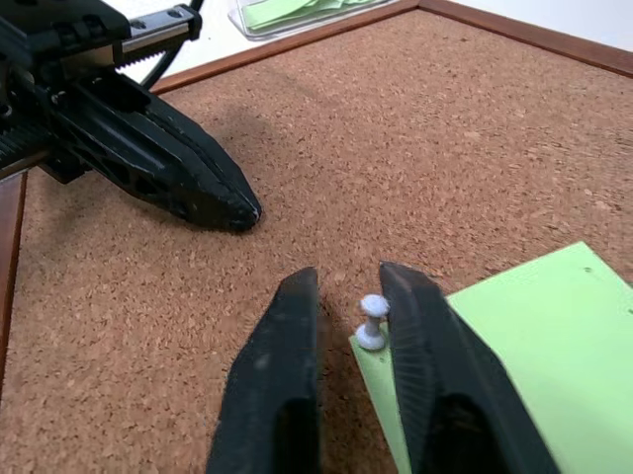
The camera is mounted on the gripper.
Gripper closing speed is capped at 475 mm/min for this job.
Next, the distance between pixel (151,267) and the pale pushpin at (373,319).
0.079 m
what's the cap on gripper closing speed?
The gripper closing speed is capped at 475 mm/min.
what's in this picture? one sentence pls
Dark gripper fingers are around a white pushpin at the corner of a green paper note on a framed cork board, with a second black gripper at the upper left.
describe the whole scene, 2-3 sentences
A brown cork board with a wooden frame fills most of the view, with a green note and a white pushpin at its corner near the lower right. Dark gripper fingers reach in from the bottom around the pin, and another black gripper sits at the upper left. Behind the board, a clear container holding green paper rests on a white surface.
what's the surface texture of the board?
Speckled, grainy brown cork
